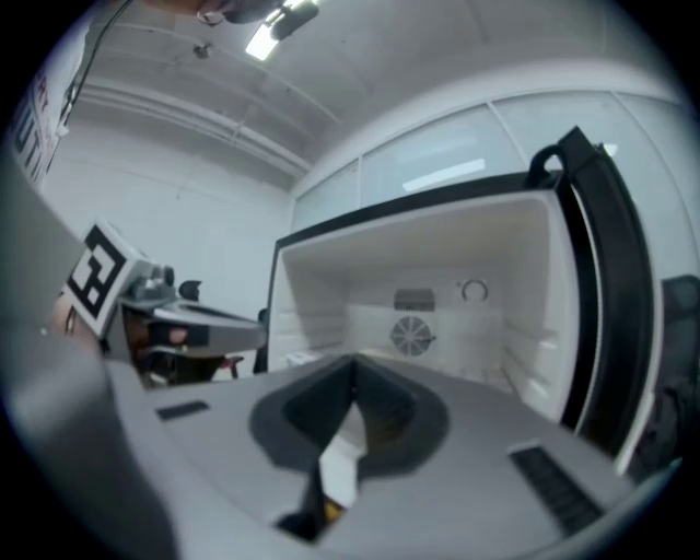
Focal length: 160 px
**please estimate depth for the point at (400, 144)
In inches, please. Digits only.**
40.1

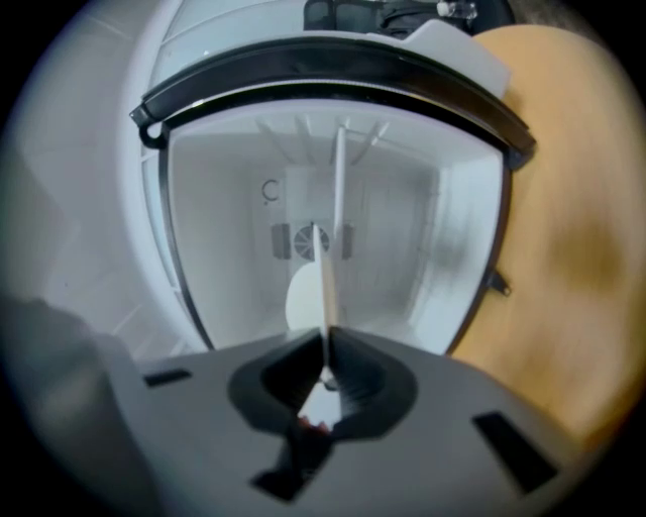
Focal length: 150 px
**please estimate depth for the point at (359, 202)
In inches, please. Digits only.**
12.4

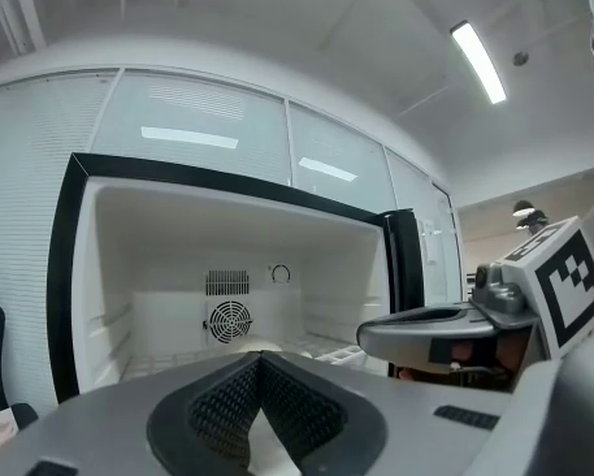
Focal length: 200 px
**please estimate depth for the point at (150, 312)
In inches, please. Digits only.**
9.5

